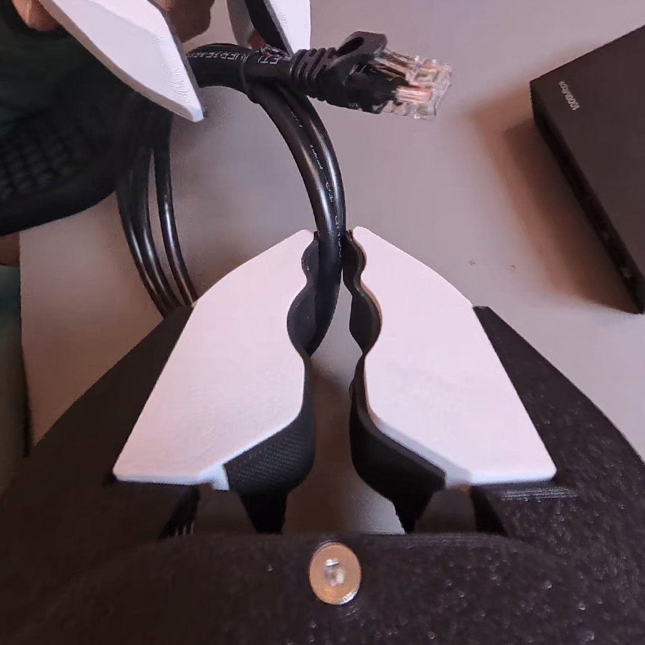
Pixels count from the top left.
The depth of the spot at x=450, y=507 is 2.5 in.
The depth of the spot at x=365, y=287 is 3.9 in.
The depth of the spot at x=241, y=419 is 2.9 in.
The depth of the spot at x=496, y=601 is 2.0 in.
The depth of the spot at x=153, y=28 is 4.1 in.
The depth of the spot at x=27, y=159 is 12.0 in.
